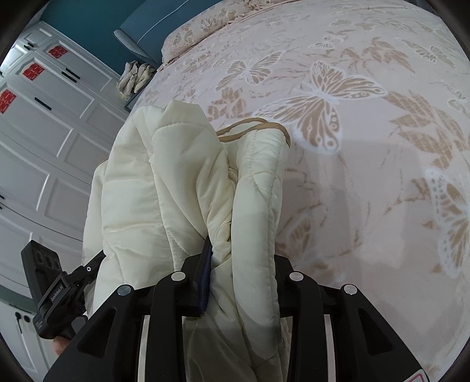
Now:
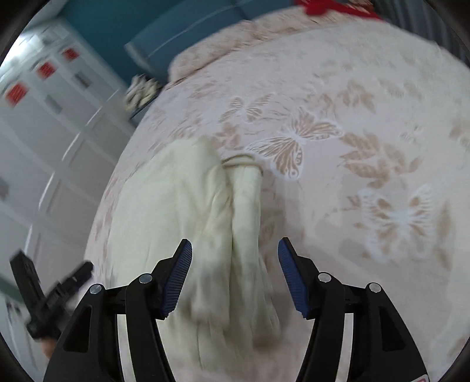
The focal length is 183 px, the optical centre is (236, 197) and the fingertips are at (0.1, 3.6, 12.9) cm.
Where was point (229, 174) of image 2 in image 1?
[231, 148]
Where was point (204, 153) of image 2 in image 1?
[185, 119]
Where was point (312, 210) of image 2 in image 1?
[366, 201]
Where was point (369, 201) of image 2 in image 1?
[438, 187]
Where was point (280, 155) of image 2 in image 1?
[305, 118]
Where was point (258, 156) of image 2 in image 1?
[273, 121]
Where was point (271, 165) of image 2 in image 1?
[295, 133]
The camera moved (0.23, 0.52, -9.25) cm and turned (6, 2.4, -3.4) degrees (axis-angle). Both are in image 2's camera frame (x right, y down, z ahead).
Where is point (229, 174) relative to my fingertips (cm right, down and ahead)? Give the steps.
In image 1: (231, 148)
Lens distortion: small
Without the rotation = (231, 148) rotated by (-6, -2.4, 3.4) degrees = (226, 168)
Shift in y = 168 - 174 = -6 px, too small to triangulate
Depth by eye ≈ 20.3 cm
Right of the camera = (x - centre x) × depth / focal length = (229 - 236) × 20.3 / 183 = -0.8 cm
Down from the camera = (y - centre y) × depth / focal length = (174 - 197) × 20.3 / 183 = -2.6 cm
From the fingertips = (right, down, depth) - fingertips = (-0.8, -2.6, 20.3) - (0.1, 3.6, 12.9) = (-0.9, -6.2, 7.4) cm
Is that point where the fingertips would close? no
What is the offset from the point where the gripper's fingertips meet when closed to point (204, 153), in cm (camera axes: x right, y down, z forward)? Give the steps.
In image 1: (185, 119)
Lens distortion: too large to triangulate
Depth by eye ≈ 20.1 cm
Right of the camera ≈ -3.6 cm
Down from the camera ≈ -5.0 cm
From the fingertips = (right, down, depth) - fingertips = (-3.6, -5.0, 20.1) - (0.1, 3.6, 12.9) = (-3.7, -8.6, 7.2) cm
Is that point where the fingertips would close? no
